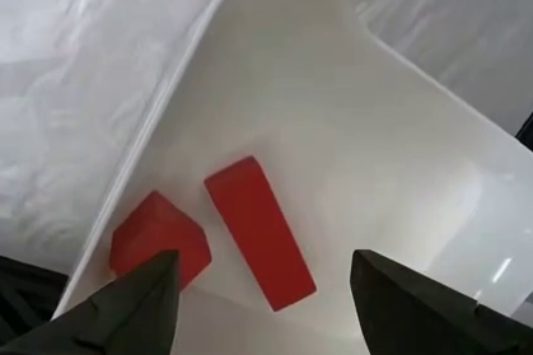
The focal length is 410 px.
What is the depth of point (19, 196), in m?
0.180
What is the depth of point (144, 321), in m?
0.077
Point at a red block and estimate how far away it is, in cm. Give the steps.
Pixel: (239, 187)
Endpoints: (238, 246), (285, 222)
Size in the image = sqrt((285 - 238)^2 + (246 - 222)^2) = 53 px
Actual size ≈ 2.5 cm
Depth = focal length * actual size / size in the image = 410 * 2.5 / 53 = 19.3 cm
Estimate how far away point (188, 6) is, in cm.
16.2
